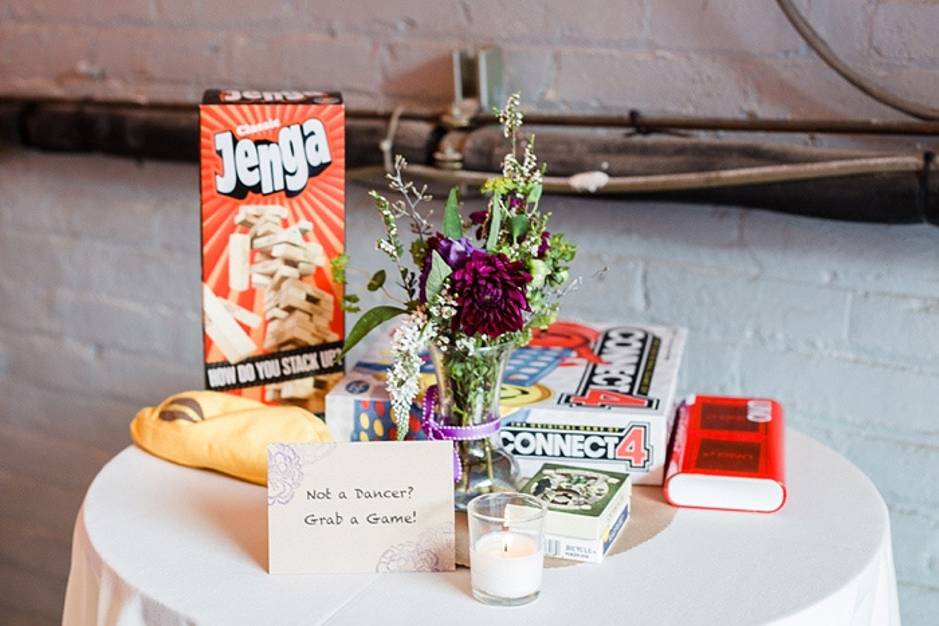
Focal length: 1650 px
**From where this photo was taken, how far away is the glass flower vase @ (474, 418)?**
Around 118 cm.

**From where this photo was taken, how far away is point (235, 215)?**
Around 130 cm.

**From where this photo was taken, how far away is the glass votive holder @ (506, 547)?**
Around 108 cm.

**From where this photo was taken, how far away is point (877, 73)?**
Around 146 cm.

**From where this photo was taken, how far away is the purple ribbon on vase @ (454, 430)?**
Around 118 cm.

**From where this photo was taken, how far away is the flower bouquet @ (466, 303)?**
Around 111 cm.

